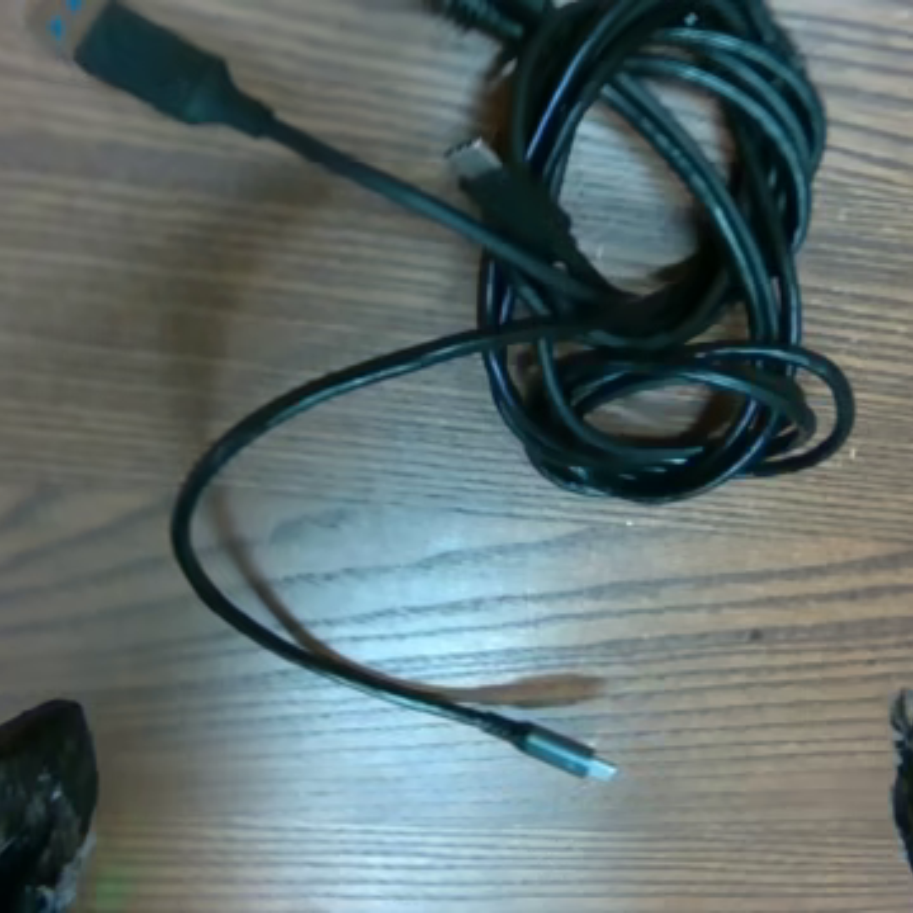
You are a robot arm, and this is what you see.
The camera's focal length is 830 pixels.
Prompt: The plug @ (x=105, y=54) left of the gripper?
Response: yep

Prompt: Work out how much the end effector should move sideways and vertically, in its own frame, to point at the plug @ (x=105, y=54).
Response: left by 8.9 centimetres, then up by 7.3 centimetres

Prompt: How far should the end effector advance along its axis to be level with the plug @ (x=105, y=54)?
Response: 13.3 centimetres

